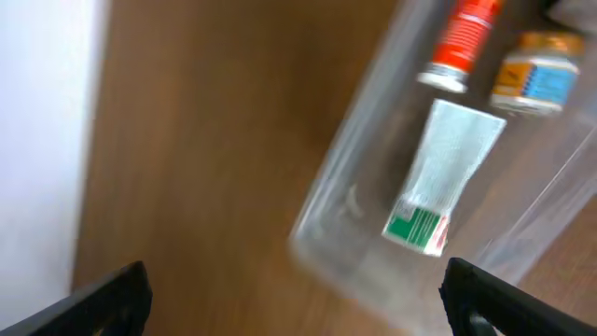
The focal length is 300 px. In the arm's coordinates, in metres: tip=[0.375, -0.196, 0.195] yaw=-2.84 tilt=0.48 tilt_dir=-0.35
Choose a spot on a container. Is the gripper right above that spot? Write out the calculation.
Container: pixel (347, 210)
Spot straight below the gripper: (383, 169)
Gap right in the image ≈ -0.034 m
Gap up in the image ≈ -0.045 m
Image right, in the arm's axes = (cos(yaw), sin(yaw)) = (cos(-2.84), sin(-2.84)) = (-0.955, -0.297)
Image up, in the arm's axes = (-sin(yaw), cos(yaw)) = (0.297, -0.955)
Move = gap right × image right + gap up × image up = -0.034 × (-0.955, -0.297) + (-0.045) × (0.297, -0.955) = (0.019, 0.053) m
Target = tip + move = (0.375, -0.196) + (0.019, 0.053) = (0.394, -0.143) m
Distance to move = √(0.019² + 0.053²) = 0.056 m
Lined up (within 0.02 m)? 0.056 ≥ 0.02, so no
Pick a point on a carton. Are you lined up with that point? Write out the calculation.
Carton: pixel (440, 178)
Spot straight below the gripper: (383, 169)
Gap right in the image ≈ 0.049 m
Gap up in the image ≈ 0.002 m
Image right, in the arm's axes = (cos(yaw), sin(yaw)) = (cos(-2.84), sin(-2.84)) = (-0.955, -0.297)
Image up, in the arm's axes = (-sin(yaw), cos(yaw)) = (0.297, -0.955)
Move = gap right × image right + gap up × image up = 0.049 × (-0.955, -0.297) + 0.002 × (0.297, -0.955) = (-0.046, -0.016) m
Target = tip + move = (0.375, -0.196) + (-0.046, -0.016) = (0.329, -0.212) m
Distance to move = √((-0.046)² + (-0.016)²) = 0.049 m
Lined up (within 0.02 m)? 0.049 ≥ 0.02, so no
